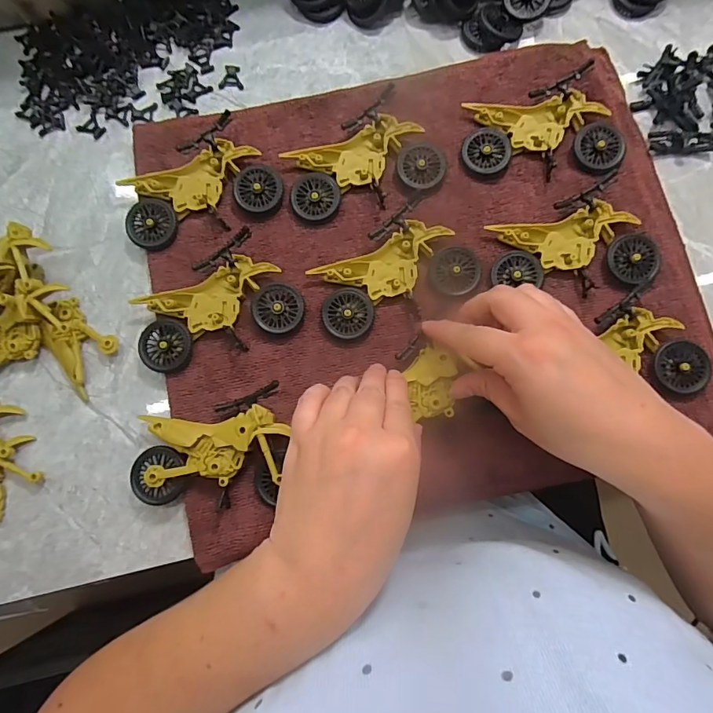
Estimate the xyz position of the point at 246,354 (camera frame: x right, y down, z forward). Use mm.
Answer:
(-79, -1, 321)

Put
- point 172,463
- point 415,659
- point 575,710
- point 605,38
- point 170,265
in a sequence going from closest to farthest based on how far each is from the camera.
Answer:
point 575,710, point 415,659, point 172,463, point 170,265, point 605,38

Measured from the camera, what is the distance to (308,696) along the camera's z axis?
7.98 inches

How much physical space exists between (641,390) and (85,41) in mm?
490

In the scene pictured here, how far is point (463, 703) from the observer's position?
0.191 metres

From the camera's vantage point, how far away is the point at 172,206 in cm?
33.7

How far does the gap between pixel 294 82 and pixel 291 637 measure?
0.395 metres

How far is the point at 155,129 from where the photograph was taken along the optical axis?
1.144ft

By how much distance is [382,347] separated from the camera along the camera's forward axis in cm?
32.2

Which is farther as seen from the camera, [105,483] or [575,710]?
[105,483]

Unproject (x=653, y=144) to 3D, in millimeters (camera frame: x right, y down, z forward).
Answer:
(233, -166, 348)

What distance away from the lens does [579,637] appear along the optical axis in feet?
0.692

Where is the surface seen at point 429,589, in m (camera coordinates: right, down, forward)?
(0.040, 0.129, 0.245)

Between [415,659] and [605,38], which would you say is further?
[605,38]

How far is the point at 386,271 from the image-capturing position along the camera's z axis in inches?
12.78

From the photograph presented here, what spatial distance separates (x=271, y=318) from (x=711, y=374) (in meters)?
0.312

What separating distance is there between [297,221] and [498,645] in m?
0.295

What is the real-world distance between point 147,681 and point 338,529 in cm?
12.4

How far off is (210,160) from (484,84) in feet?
0.743

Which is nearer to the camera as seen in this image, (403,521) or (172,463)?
(403,521)

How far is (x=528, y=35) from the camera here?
371 mm

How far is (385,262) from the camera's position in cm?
32.6

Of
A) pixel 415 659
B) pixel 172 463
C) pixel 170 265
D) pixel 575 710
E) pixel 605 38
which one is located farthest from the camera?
pixel 605 38
